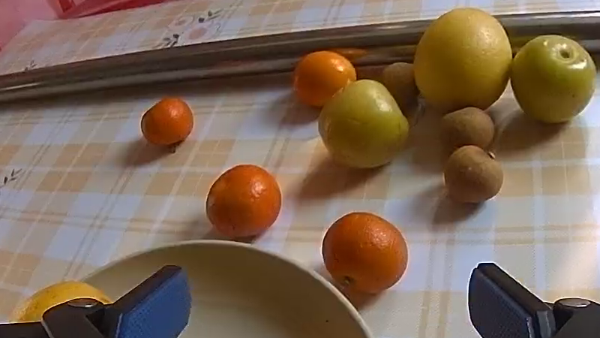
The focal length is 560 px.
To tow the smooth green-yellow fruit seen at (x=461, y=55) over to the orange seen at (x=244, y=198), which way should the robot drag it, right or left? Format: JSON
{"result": "left"}

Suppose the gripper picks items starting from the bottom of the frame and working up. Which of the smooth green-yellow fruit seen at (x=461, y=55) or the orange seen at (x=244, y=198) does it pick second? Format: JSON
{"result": "the smooth green-yellow fruit"}

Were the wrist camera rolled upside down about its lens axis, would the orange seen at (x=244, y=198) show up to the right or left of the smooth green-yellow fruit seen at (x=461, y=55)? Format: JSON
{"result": "right"}

